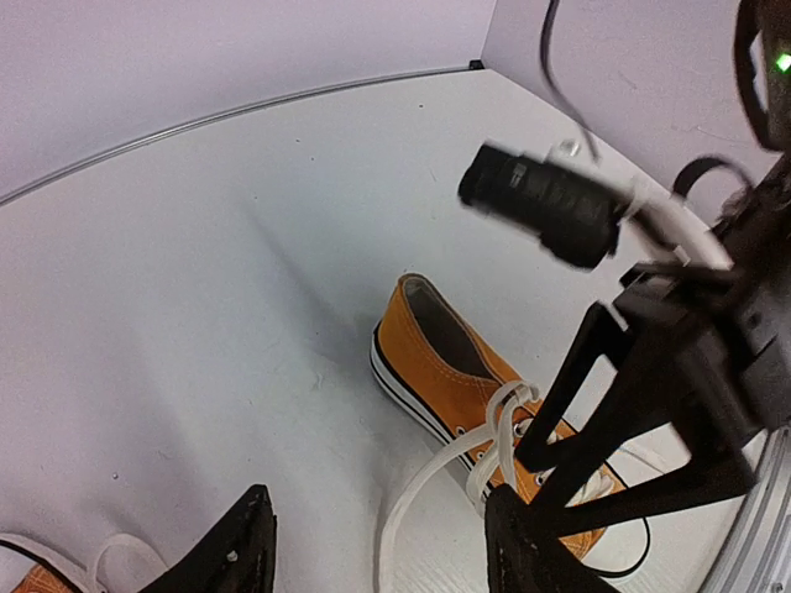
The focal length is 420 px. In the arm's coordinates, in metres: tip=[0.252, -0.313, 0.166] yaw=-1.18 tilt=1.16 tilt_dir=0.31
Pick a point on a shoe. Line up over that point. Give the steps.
Shoe: pixel (435, 367)
Going straight down, the gripper lands at: (339, 552)
Offset right in the picture ≈ 0.047 m
Offset up in the picture ≈ 0.102 m
Picture right, in the arm's axes = (cos(yaw), sin(yaw)) = (cos(-1.18), sin(-1.18)) = (0.381, -0.925)
Picture up, in the arm's axes = (-sin(yaw), cos(yaw)) = (0.925, 0.381)
Move = offset right × picture right + offset up × picture up = 0.047 × (0.381, -0.925) + 0.102 × (0.925, 0.381) = (0.112, -0.005) m
New position = tip + move = (0.252, -0.313) + (0.112, -0.005) = (0.364, -0.318) m
Length of the move = √(0.112² + (-0.005)²) = 0.112 m
Lined up to begin with (within 0.02 m)? 0.112 ≥ 0.02, so no
